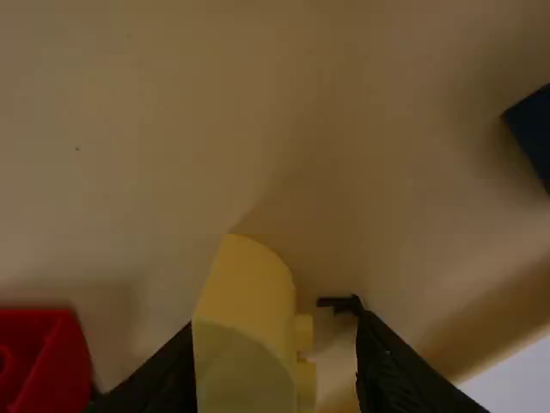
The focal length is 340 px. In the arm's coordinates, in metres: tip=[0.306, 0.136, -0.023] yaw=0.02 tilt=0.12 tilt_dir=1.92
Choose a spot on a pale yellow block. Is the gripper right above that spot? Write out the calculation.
Pale yellow block: pixel (245, 323)
Spot straight below the gripper: (284, 325)
Error right in the image ≈ -0.007 m
Error up in the image ≈ 0.024 m
Image right, in the arm's axes = (cos(yaw), sin(yaw)) = (cos(0.02), sin(0.02)) = (1.000, 0.020)
Image up, in the arm's axes = (-sin(yaw), cos(yaw)) = (-0.020, 1.000)
Move = error right × image right + error up × image up = -0.007 × (1.000, 0.020) + 0.024 × (-0.020, 1.000) = (-0.007, 0.024) m
Goal = tip + move = (0.306, 0.136) + (-0.007, 0.024) = (0.299, 0.160) m
Distance to move = √((-0.007)² + 0.024²) = 0.025 m
Lined up (within 0.02 m)? 0.025 ≥ 0.02, so no
